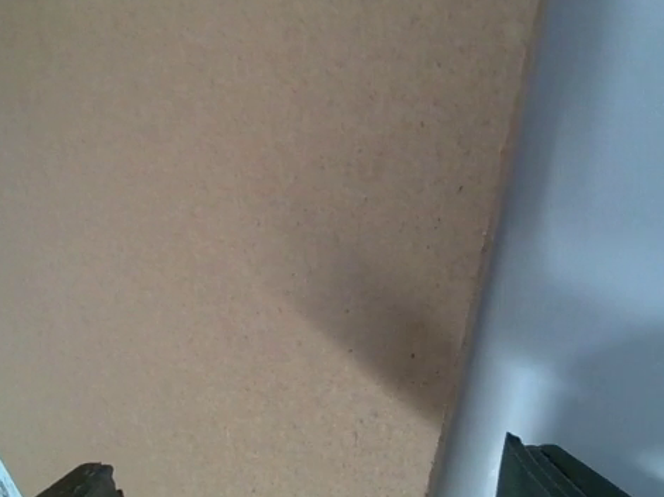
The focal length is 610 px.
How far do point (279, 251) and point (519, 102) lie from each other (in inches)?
2.57

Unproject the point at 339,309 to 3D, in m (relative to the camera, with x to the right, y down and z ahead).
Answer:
(0.001, 0.014, 0.136)

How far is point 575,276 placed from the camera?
10.4cm

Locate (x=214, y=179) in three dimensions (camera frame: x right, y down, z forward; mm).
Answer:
(-31, -18, 159)

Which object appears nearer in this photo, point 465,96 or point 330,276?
point 465,96

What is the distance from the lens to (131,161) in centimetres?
18.7

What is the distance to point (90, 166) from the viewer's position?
0.674ft

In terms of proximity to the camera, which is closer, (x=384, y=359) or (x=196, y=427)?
(x=384, y=359)

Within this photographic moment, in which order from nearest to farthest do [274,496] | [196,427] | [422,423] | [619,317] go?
[619,317]
[422,423]
[274,496]
[196,427]

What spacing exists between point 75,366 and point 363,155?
0.172 metres

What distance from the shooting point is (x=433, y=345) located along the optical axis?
4.75 inches

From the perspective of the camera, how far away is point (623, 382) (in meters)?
0.101

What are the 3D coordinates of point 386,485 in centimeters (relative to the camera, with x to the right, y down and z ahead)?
(1.2, 5.3, 13.4)

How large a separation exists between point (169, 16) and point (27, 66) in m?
0.101

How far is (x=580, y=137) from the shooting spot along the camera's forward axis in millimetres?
101

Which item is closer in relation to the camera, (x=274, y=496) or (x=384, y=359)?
(x=384, y=359)

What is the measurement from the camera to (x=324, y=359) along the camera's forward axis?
0.141 metres

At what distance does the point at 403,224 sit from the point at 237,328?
0.203 ft

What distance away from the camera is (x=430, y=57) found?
0.113m

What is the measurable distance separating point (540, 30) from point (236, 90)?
7.4 cm

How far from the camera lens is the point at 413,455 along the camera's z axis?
0.127m

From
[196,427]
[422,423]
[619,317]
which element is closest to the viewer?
[619,317]

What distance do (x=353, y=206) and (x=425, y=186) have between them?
0.018 metres
